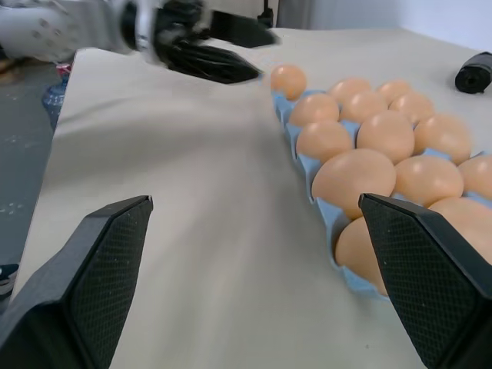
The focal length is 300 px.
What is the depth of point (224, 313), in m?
0.153
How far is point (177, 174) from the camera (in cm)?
24.8
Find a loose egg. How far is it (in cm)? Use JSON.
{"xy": [288, 81], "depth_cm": 36.5}
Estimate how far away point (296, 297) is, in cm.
16.1
